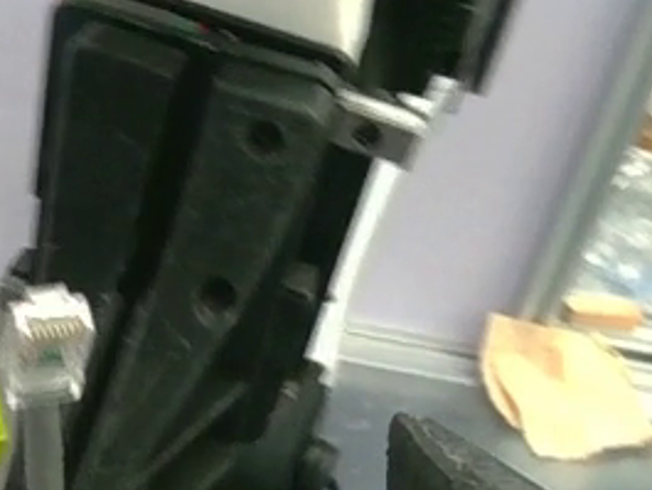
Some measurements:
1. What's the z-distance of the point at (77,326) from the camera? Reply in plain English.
Its depth is about 0.159m.
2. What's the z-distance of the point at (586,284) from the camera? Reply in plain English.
Its depth is about 1.064m.
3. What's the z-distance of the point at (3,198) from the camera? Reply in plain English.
Its depth is about 0.777m.
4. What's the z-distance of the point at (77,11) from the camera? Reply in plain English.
Its depth is about 0.205m.
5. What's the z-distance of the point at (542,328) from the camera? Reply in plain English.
Its depth is about 0.879m.
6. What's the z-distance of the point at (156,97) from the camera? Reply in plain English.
Its depth is about 0.199m.
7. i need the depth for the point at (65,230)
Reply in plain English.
It's about 0.207m away.
